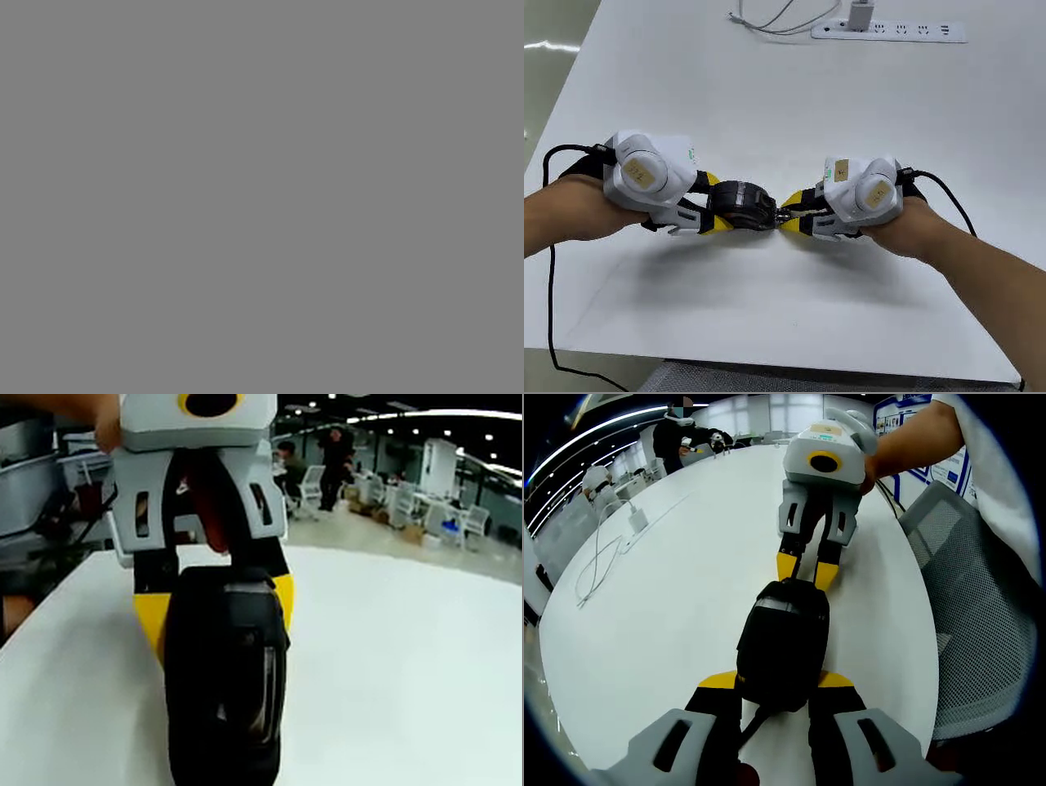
Give the depth of the tape measure located at (224, 683) relative to the camera.
=> Roughly 4.2 inches
I want the one farther from the camera, the spot at (273, 693) or the spot at (392, 432).
=> The spot at (392, 432)
does the spot at (370, 565) exceed 10 inches in distance from the camera
=> Yes
how far apart the spot at (469, 550) and the tape measure located at (224, 683)
=> Roughly 180.9 inches
